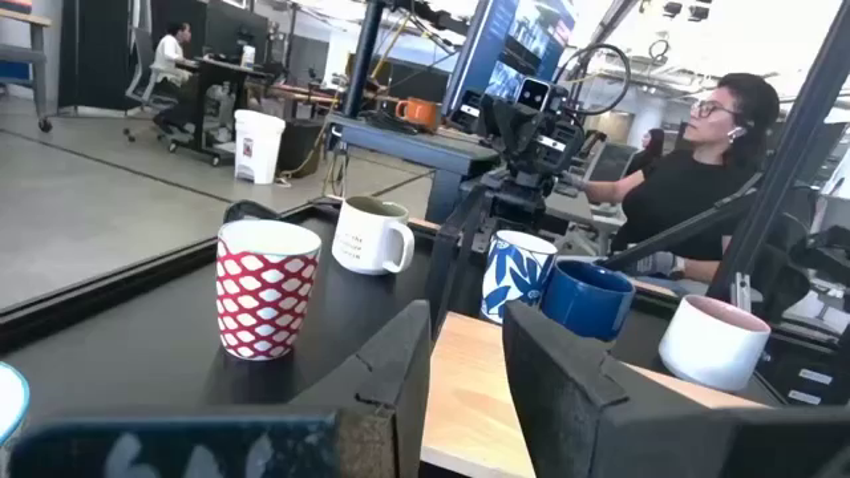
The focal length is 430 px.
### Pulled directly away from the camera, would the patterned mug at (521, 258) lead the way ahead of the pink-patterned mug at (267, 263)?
yes

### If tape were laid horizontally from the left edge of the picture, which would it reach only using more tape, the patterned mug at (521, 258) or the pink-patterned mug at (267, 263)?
the patterned mug

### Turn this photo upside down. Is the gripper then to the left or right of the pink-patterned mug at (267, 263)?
left

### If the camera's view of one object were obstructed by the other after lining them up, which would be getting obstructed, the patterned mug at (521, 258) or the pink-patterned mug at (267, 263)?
the patterned mug

